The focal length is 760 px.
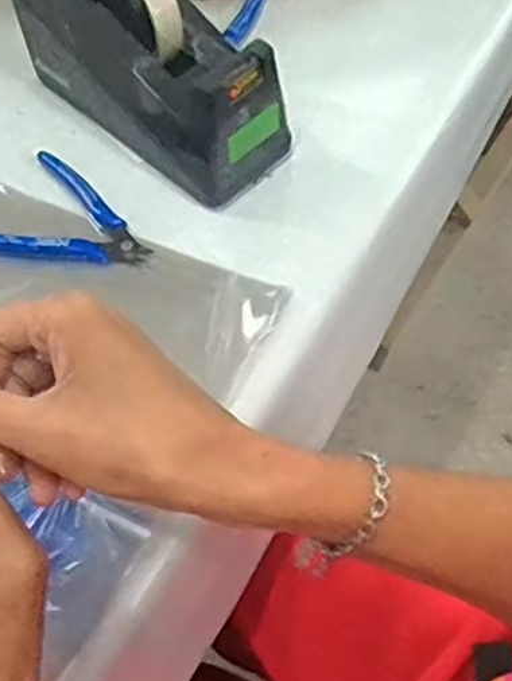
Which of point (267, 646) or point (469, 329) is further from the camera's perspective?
point (469, 329)

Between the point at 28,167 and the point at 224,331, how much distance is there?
0.191 metres

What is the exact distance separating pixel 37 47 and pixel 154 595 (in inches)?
14.98

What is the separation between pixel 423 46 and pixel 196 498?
451 mm

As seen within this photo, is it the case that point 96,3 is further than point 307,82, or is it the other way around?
point 307,82

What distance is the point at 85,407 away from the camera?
0.887 feet

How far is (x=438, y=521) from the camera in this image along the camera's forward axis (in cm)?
28.5

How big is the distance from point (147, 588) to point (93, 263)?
0.209 meters

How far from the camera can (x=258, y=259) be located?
0.488 m

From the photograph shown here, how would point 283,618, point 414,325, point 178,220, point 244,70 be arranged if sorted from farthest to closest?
point 414,325
point 283,618
point 178,220
point 244,70

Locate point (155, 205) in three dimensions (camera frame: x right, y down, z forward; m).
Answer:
(-0.068, -0.091, 0.512)

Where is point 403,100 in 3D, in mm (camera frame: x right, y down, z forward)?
(106, -173, 561)

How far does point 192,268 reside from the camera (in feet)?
1.594

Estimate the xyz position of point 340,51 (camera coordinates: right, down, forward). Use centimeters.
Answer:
(6.4, -22.0, 59.3)

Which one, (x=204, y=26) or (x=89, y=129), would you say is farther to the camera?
(x=89, y=129)

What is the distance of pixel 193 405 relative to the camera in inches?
10.83

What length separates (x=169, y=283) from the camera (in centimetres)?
48.3

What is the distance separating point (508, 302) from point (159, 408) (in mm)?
1203

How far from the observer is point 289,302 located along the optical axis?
1.537 ft

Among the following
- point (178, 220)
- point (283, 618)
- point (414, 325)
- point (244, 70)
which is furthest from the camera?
point (414, 325)

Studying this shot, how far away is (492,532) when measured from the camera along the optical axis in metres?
0.291

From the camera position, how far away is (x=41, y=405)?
27.7 cm

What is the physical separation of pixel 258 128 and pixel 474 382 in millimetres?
929
